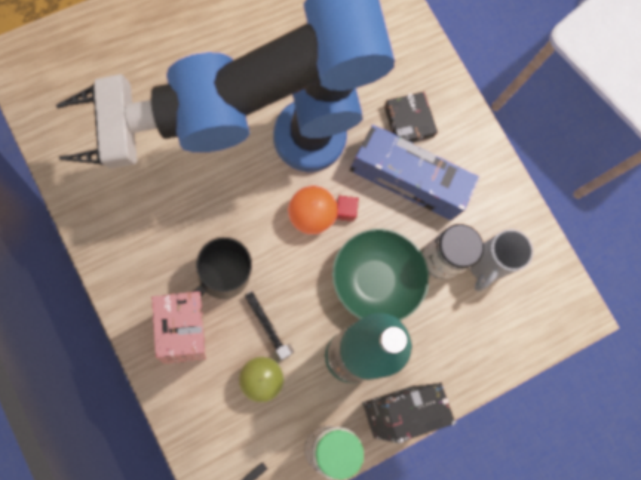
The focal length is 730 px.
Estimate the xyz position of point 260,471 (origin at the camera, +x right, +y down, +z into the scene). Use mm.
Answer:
(-96, 370, 1151)

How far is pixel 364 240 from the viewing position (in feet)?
4.08

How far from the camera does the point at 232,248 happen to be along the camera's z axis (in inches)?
47.78

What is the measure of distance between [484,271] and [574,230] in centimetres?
120.6

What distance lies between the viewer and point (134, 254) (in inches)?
47.59

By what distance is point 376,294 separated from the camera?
1.25m

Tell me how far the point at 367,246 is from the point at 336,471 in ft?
1.27

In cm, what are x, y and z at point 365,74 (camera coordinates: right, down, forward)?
(5.8, -21.3, 94.5)

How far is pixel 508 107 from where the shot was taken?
238.6 cm

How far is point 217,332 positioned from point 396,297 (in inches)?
12.21

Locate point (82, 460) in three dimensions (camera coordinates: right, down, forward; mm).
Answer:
(-328, 304, 984)

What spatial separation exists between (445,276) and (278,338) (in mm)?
302

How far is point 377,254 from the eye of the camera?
1.26m

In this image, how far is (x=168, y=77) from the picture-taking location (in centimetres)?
99.6

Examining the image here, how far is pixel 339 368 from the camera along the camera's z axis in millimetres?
1111

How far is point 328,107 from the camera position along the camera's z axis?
1.05m
